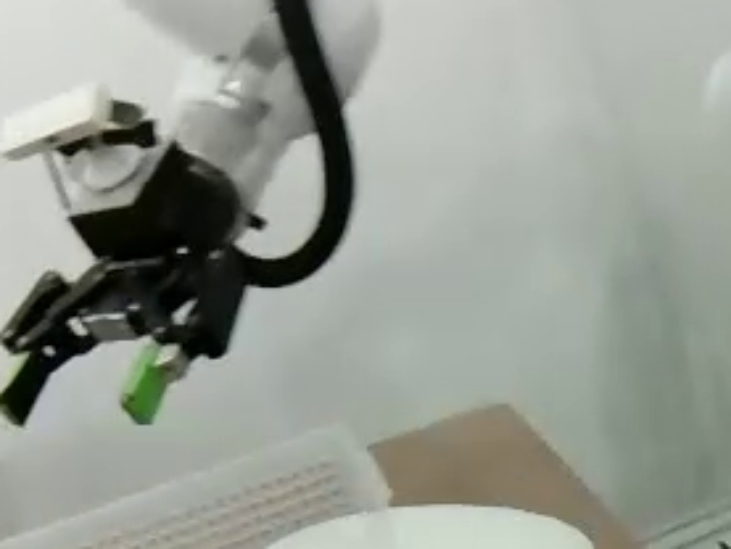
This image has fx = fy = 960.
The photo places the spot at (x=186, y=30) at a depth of 0.57 m.
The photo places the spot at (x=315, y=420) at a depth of 1.52 m.
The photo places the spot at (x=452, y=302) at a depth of 1.53 m.
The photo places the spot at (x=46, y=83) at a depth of 1.35 m.
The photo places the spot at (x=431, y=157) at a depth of 1.49 m.
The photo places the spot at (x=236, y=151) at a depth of 0.60 m.
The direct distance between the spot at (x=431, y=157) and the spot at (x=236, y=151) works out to 0.91 m.
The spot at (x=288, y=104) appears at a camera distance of 0.60 m.
